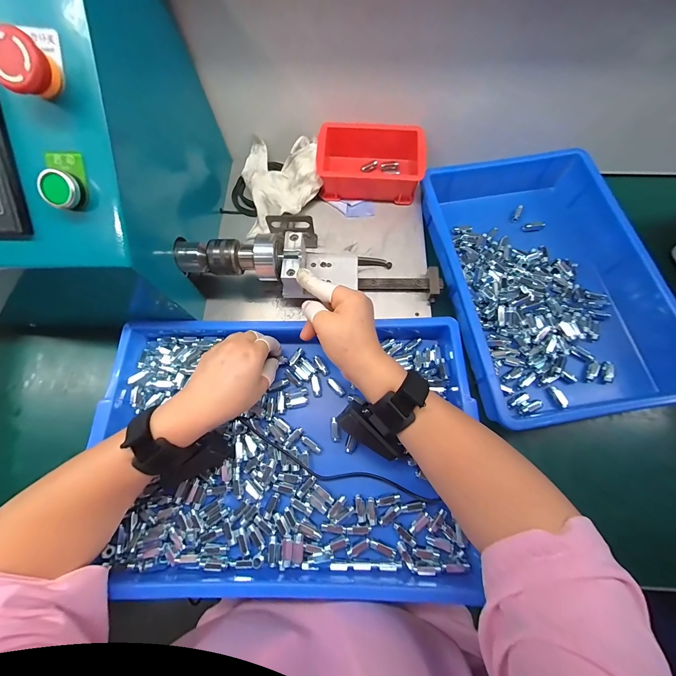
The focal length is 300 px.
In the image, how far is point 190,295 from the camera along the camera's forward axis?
405 mm

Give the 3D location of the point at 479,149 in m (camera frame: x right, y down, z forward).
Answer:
(0.224, -0.298, 0.476)

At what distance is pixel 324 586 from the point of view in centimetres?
30.9

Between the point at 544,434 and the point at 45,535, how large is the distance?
52.0 centimetres

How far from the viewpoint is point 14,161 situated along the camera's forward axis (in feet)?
0.81

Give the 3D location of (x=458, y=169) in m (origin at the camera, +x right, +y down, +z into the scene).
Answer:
(0.175, -0.244, 0.435)

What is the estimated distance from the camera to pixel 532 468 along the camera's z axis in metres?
0.26

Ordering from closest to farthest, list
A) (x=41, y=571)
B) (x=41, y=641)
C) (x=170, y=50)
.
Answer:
1. (x=41, y=641)
2. (x=41, y=571)
3. (x=170, y=50)

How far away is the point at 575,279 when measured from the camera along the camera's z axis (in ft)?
1.42

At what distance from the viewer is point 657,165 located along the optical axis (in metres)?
0.54

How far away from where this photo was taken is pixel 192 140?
44.9 cm

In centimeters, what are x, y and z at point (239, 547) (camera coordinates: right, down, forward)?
(-10.7, 22.8, 32.6)

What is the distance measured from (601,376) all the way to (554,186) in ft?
1.00

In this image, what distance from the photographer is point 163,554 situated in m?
0.32

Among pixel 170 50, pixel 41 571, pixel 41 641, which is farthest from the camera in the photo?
pixel 170 50

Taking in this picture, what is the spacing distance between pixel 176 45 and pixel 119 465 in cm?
47.5

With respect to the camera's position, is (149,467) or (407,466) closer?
(149,467)

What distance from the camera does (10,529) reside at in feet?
0.83

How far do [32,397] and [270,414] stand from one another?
0.33m

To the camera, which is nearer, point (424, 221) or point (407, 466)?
point (407, 466)

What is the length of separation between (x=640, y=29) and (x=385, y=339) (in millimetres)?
458

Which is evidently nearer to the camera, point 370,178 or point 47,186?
point 47,186

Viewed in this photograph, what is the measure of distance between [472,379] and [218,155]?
509 mm
